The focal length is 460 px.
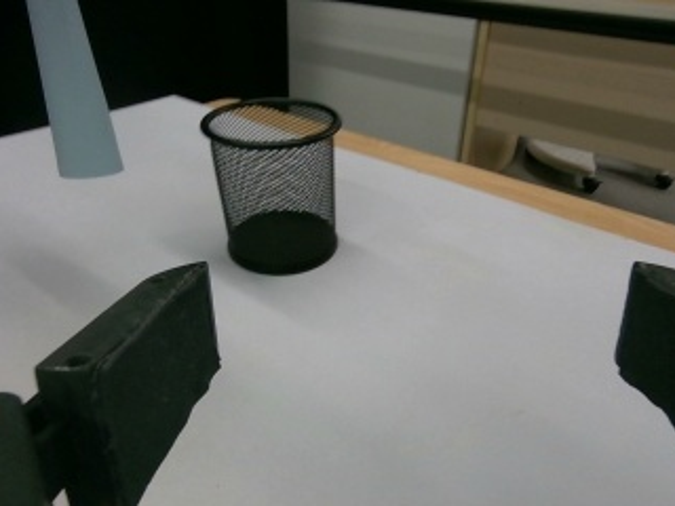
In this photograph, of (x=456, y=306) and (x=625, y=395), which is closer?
(x=625, y=395)

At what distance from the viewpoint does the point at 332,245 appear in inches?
13.45

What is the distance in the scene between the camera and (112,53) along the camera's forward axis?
115.4cm

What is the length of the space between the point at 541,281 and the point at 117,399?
308 millimetres

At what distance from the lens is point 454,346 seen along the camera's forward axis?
268 mm

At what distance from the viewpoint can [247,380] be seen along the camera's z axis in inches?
9.82

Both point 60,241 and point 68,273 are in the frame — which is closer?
point 68,273

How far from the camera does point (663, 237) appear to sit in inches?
15.45

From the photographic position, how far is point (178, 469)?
208 millimetres

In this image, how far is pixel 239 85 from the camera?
5.049 ft

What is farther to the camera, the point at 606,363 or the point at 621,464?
the point at 606,363

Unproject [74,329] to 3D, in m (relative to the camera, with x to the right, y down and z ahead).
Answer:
(-0.154, 0.046, 0.283)

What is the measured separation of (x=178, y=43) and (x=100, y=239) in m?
1.12

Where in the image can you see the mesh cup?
(277, 184)

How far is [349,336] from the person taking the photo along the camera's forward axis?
27.6cm

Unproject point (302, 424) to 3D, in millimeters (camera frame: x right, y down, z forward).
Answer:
(-17, 84, 226)

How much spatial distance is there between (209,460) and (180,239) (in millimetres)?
197

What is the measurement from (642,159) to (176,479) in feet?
4.71
